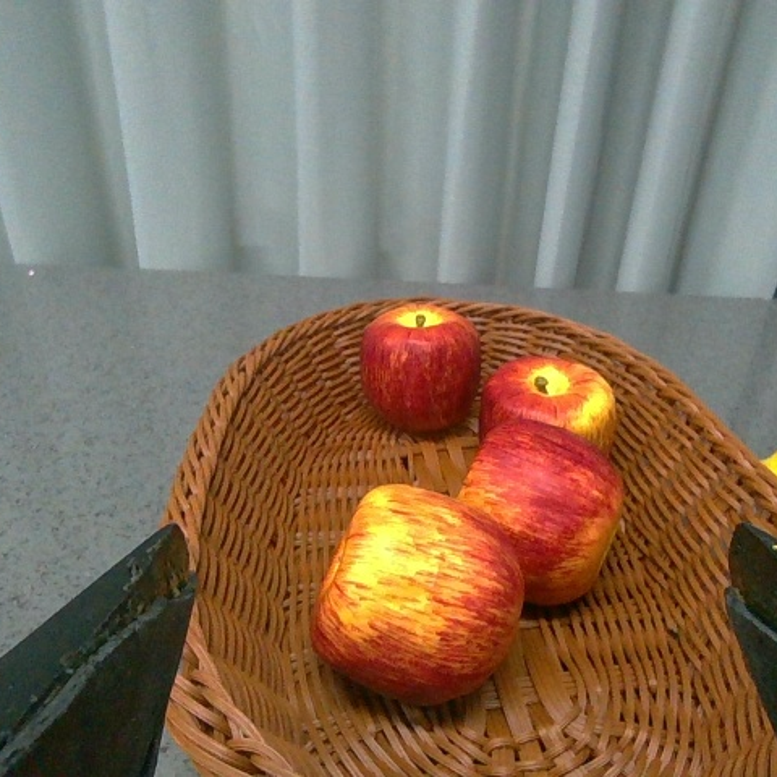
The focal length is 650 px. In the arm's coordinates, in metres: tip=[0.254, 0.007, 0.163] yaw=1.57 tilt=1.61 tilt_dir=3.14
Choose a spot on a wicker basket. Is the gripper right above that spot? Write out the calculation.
Wicker basket: at (625, 680)
Going straight down, the gripper lands: below the picture
Offset right in the picture ~ 0.084 m
Offset up in the picture ~ 0.082 m
Picture right, in the arm's axes = (cos(yaw), sin(yaw)) = (cos(1.57), sin(1.57)) = (0.001, 1.000)
Picture up, in the arm's axes = (-sin(yaw), cos(yaw)) = (-1.000, 0.001)
Move = offset right * picture right + offset up * picture up = 0.084 * (0.001, 1.000) + 0.082 * (-1.000, 0.001) = (-0.082, 0.084) m
Target = tip + move = (0.254, 0.007) + (-0.082, 0.084) = (0.172, 0.091) m
Distance to move = sqrt((-0.082)**2 + 0.084**2) = 0.117 m
Lined up (within 0.02 m)? 0.117 >= 0.02, so no
